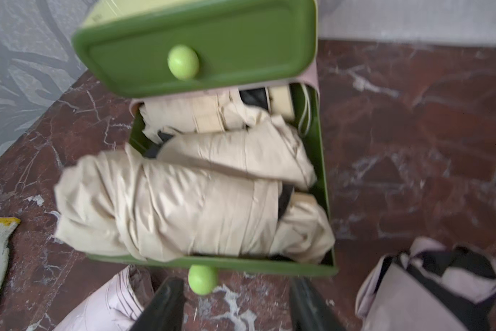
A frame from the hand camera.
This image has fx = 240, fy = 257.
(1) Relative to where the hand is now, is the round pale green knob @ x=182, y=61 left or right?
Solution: Left.
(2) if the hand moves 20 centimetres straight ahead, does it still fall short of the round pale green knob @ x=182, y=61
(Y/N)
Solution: N.
